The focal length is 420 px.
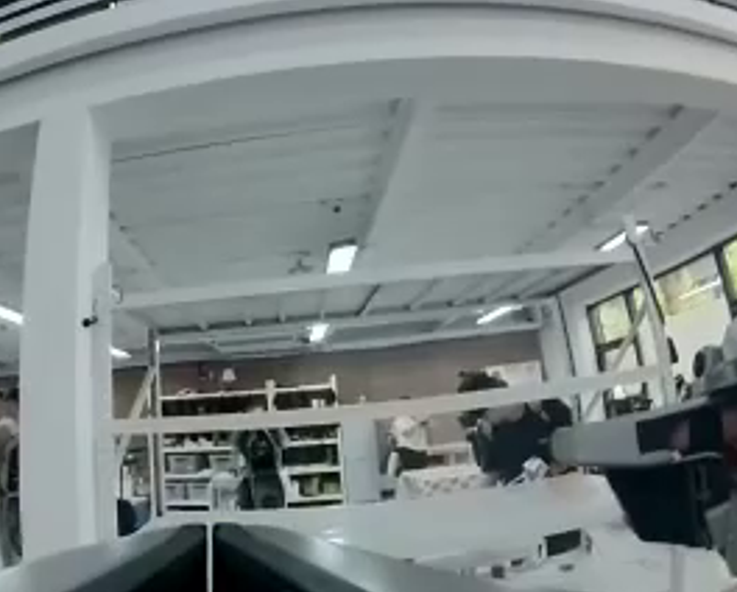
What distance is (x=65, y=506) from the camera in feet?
3.00

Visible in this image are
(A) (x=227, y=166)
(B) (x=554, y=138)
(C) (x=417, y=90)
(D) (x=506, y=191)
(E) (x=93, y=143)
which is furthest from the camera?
(D) (x=506, y=191)

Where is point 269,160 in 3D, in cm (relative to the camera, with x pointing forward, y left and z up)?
(242.2, 54.8, 81.3)

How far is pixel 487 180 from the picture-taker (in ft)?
10.45

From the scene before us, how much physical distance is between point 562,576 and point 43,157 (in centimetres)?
263.5

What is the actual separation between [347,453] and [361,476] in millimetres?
332

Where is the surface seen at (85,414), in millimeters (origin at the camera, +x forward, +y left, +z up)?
(1055, 845, -372)

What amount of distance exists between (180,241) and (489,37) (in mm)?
2551

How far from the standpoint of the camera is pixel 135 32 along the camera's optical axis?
134.9cm

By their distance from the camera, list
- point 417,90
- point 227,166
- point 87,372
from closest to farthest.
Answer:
point 87,372 < point 417,90 < point 227,166

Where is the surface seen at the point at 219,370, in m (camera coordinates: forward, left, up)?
(4.547, 1.659, -0.850)

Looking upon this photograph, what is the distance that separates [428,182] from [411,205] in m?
0.30

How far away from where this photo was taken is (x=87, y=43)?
1.30 meters

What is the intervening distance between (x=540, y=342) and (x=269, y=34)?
15.585 feet

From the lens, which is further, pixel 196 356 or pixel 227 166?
pixel 196 356

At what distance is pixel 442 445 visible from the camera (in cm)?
557.6

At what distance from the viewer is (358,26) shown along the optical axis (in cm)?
157.8

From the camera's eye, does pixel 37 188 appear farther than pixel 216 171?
No

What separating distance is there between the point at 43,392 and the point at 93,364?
19.3 centimetres

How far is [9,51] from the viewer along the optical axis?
48.48 inches

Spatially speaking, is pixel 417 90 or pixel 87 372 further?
pixel 417 90

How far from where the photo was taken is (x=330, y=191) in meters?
2.93

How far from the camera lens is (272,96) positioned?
5.178ft
